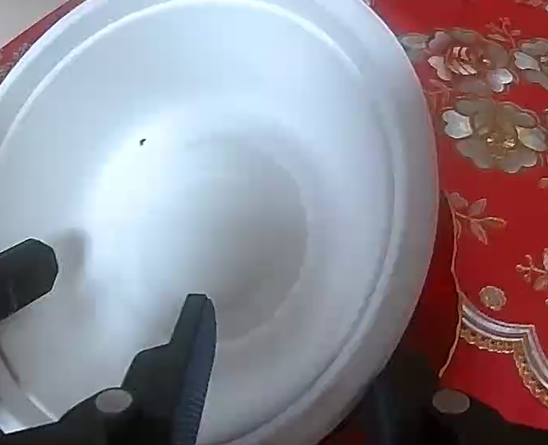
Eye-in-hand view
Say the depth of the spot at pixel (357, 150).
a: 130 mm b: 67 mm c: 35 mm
a
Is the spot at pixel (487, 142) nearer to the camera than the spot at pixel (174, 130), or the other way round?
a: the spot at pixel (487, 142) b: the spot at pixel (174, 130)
b
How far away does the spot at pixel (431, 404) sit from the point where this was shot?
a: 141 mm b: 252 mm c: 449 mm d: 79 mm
d
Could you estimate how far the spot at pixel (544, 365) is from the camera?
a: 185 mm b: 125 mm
a
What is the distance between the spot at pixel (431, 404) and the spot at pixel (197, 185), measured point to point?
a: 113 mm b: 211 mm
a
